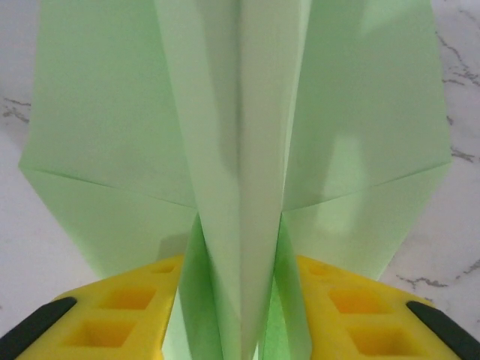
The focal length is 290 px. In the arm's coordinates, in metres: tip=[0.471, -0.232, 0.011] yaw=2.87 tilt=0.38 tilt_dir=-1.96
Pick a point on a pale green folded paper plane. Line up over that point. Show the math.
Pale green folded paper plane: at (240, 150)
Where the gripper would land: (242, 270)
Gap right in the picture ≈ -0.002 m
Gap up in the picture ≈ 0.040 m
Picture right, in the arm's axes = (cos(yaw), sin(yaw)) = (cos(2.87), sin(2.87)) = (-0.963, 0.268)
Picture up, in the arm's axes = (-sin(yaw), cos(yaw)) = (-0.268, -0.963)
Move = gap right × picture right + gap up × picture up = -0.002 × (-0.963, 0.268) + 0.040 × (-0.268, -0.963) = (-0.009, -0.039) m
Target = tip + move = (0.471, -0.232) + (-0.009, -0.039) = (0.462, -0.271) m
Distance to move = √((-0.009)² + (-0.039)²) = 0.040 m
Lined up before moving (within 0.02 m)? 0.040 ≥ 0.02, so no
